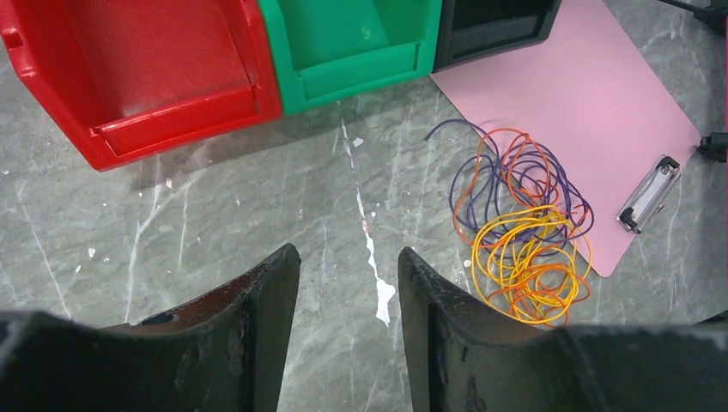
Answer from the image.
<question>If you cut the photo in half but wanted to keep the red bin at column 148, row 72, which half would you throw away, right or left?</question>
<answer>Right</answer>
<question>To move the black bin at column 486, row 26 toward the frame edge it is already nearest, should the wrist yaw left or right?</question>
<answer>Left</answer>
